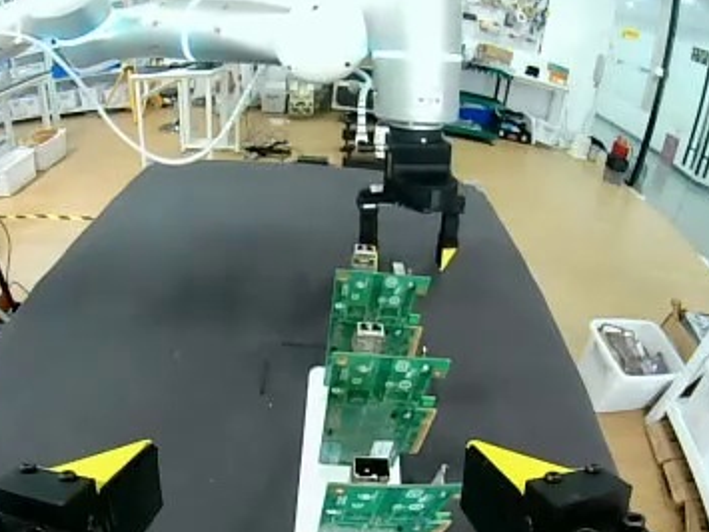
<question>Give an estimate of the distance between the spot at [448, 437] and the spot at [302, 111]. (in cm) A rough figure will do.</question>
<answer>Approx. 365 cm</answer>
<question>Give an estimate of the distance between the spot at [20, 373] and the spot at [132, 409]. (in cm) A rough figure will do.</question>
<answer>Approx. 15 cm</answer>
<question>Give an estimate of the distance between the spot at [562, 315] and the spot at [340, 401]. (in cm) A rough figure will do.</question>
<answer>Approx. 177 cm</answer>
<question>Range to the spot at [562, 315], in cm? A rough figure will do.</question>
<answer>Approx. 174 cm</answer>
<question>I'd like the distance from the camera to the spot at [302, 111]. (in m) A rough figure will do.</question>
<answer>Approx. 3.61 m</answer>
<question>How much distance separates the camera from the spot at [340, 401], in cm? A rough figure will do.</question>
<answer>Approx. 24 cm</answer>
